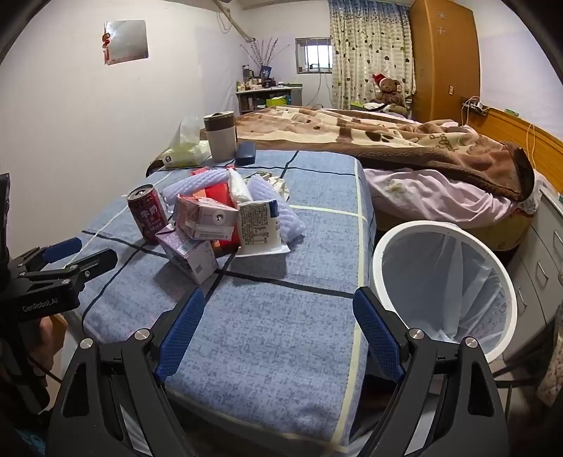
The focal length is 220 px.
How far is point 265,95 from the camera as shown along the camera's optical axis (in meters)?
2.32

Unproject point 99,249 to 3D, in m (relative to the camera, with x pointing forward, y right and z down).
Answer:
(0.307, -0.333, 0.030)

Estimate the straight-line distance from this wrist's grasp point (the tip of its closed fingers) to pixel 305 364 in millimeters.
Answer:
87

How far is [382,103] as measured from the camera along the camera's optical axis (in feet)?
6.54

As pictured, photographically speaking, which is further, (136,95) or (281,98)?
(281,98)

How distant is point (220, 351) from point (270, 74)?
312.3cm

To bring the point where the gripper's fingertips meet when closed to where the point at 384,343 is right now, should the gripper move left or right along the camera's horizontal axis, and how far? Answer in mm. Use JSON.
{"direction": "right", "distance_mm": 44}

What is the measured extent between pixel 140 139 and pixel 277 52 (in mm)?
2139

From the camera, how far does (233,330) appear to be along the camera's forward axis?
0.19m

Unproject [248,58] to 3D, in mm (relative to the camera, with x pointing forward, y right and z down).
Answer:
(2187, -369, -2332)

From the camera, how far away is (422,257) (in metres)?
0.30

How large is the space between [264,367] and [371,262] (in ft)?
0.56

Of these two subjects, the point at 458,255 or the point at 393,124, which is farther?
the point at 393,124

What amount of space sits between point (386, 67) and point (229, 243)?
2.88 m

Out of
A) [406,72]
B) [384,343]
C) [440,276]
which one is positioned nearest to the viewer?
[384,343]

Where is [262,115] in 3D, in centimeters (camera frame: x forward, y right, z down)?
(134.3, -9.1, -81.2)

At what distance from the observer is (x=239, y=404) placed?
134mm

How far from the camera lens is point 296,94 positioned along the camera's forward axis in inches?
90.10

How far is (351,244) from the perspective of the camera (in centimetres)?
27.3

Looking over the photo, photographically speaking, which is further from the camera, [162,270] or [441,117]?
[441,117]

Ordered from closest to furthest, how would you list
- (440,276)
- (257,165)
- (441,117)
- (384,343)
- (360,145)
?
(384,343) → (440,276) → (257,165) → (360,145) → (441,117)

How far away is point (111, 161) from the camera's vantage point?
1.07 metres

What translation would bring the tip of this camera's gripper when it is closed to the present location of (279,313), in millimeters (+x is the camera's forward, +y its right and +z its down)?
(77, 3, 44)

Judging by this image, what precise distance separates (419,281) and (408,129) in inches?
40.41

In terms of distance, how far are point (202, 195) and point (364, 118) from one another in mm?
1467

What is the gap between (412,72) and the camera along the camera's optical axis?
1.61m

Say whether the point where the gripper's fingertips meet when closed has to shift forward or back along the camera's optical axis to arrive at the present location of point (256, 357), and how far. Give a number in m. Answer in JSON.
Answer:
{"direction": "forward", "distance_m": 0.041}
